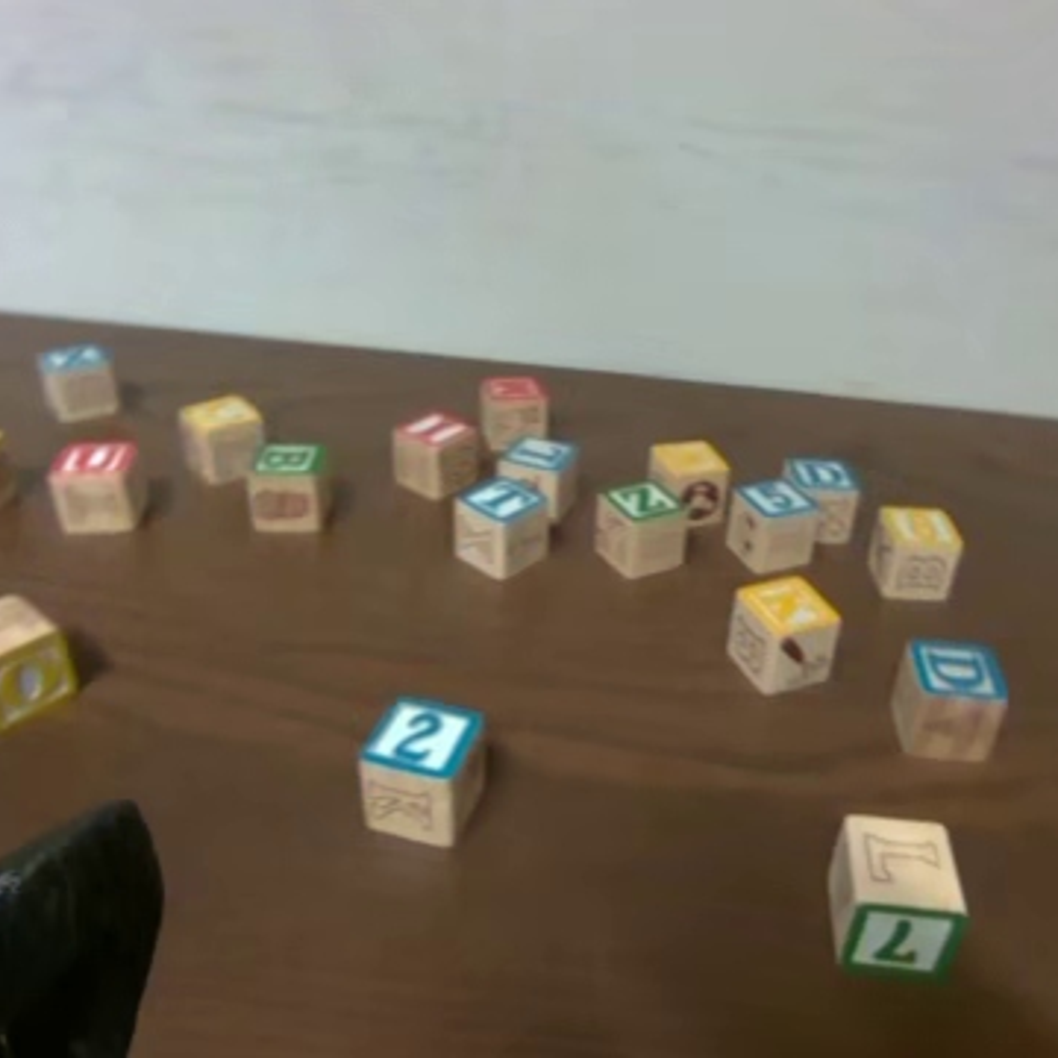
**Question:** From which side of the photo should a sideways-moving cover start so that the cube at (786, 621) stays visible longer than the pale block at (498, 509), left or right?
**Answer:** left

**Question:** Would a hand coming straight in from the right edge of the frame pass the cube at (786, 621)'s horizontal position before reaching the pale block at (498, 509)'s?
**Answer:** yes

